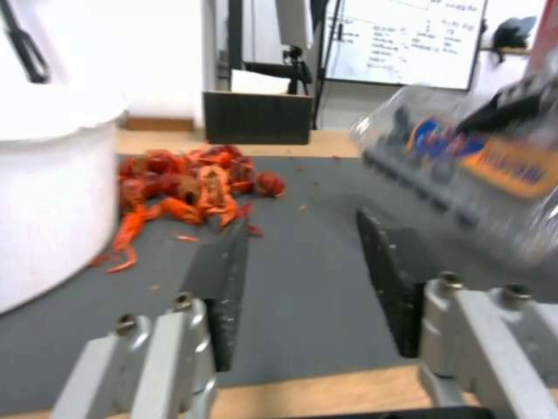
[INFO] the spot at <343, 20> z distance from camera (inches): 92.4
[INFO] the spot at <327, 257> to the spot at <411, 264> dist (inches): 6.9
[INFO] real distance the spot at <60, 98> to the container at pixel <465, 168> (inches): 15.8
[INFO] camera depth of the container at pixel <465, 168> (inches): 9.5
[INFO] nearest to cam (the spot at <60, 98>|the spot at <411, 264>): spot at <411, 264>
